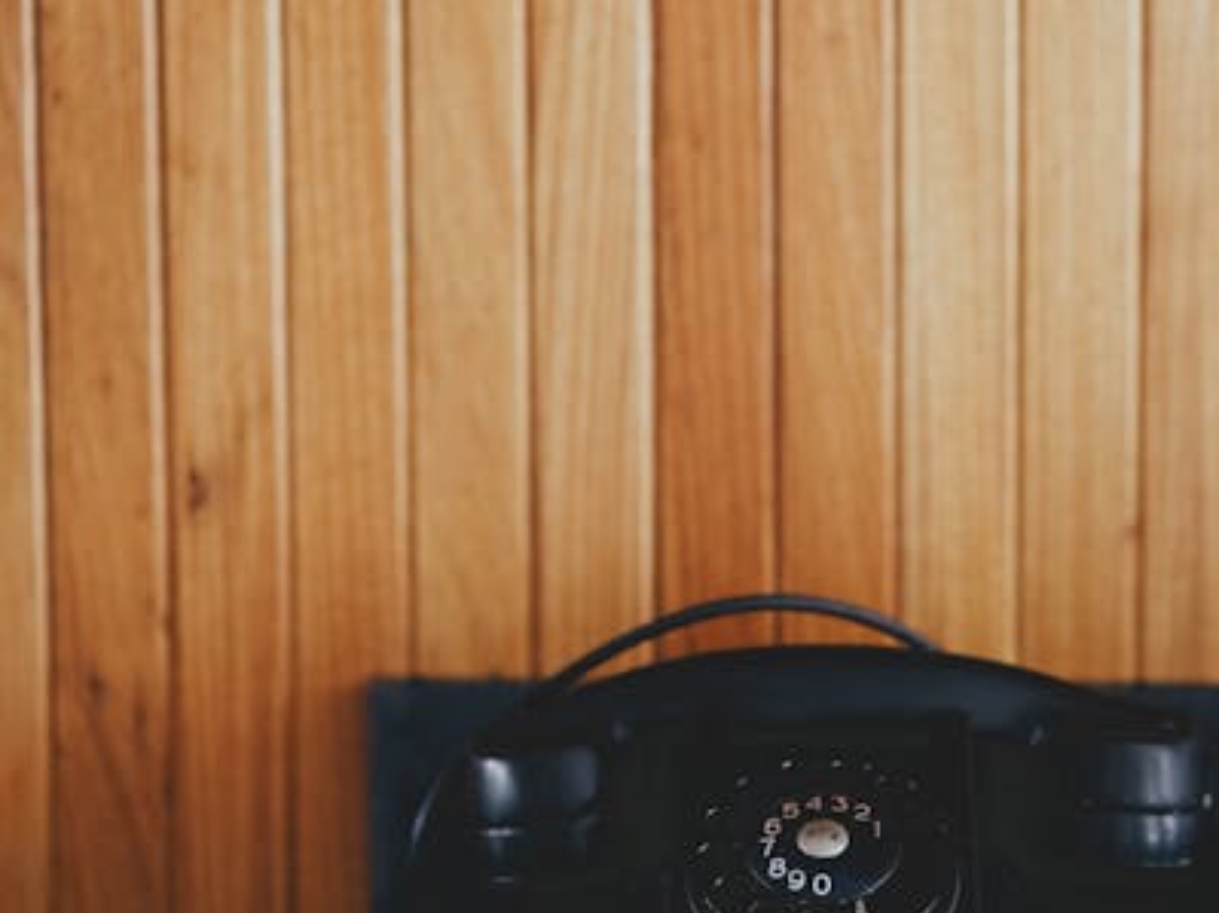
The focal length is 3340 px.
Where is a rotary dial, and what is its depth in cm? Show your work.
Pixel: (823, 871)
Opposite edges: (691, 874), (954, 865)
Size in pixels = √((954 − 691)² + (874 − 865)²) = 263 px
Physical size ≈ 7.5 cm
Depth = focal length × physical size ÷ size in pixels = 3340 × 7.5 ÷ 263 = 95.2 cm
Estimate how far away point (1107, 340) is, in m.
1.12
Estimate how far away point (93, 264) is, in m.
1.14
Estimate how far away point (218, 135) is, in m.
1.13
